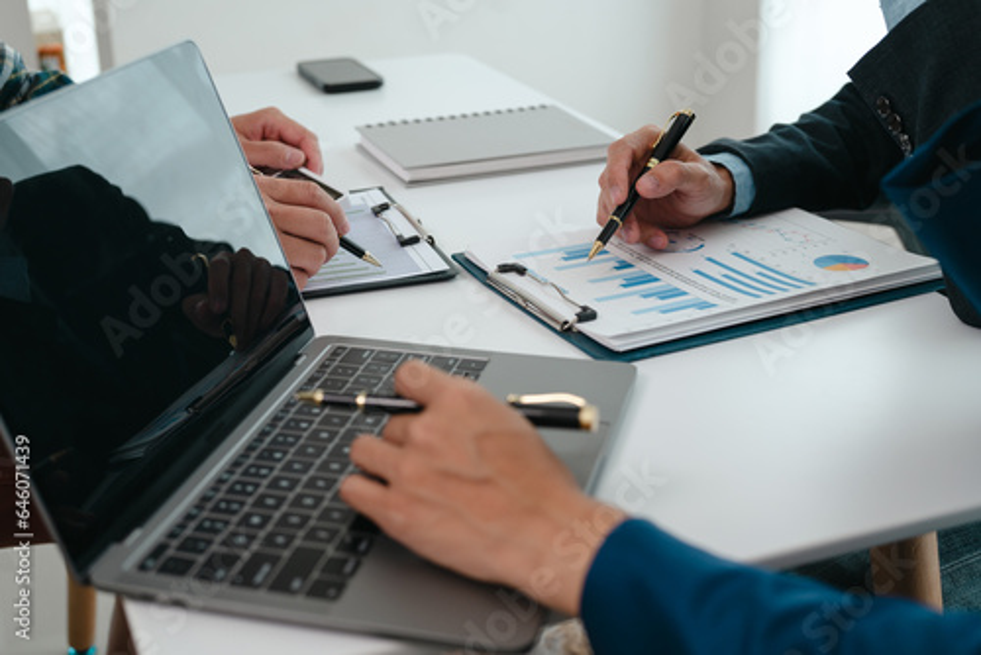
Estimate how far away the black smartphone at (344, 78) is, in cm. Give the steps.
Opposite edges: (302, 79), (375, 72)
True span across the line of sight ≈ 12.6 cm
Span in the image = √((375 - 302)² + (79 - 72)²) = 73 px
Focal length ≈ 1070 px
Depth = focal length · true span / span in the image = 1070 · 12.6 / 73 = 184.7 cm
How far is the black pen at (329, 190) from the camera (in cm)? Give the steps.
Opposite edges: (264, 167), (381, 266)
True span across the line of sight ≈ 17.4 cm
Span in the image = √((381 - 264)² + (266 - 167)²) = 153 px
Depth = focal length · true span / span in the image = 1070 · 17.4 / 153 = 121.7 cm
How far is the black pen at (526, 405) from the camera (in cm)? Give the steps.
Opposite edges: (295, 396), (598, 413)
True span across the line of sight ≈ 19.8 cm
Span in the image = √((598 - 295)² + (413 - 396)²) = 303 px
Depth = focal length · true span / span in the image = 1070 · 19.8 / 303 = 69.9 cm
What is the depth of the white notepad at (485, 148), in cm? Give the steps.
Opposite edges: (371, 156), (604, 130)
True span across the line of sight ≈ 31.8 cm
Span in the image = √((604 - 371)² + (156 - 130)²) = 234 px
Depth = focal length · true span / span in the image = 1070 · 31.8 / 234 = 145.4 cm
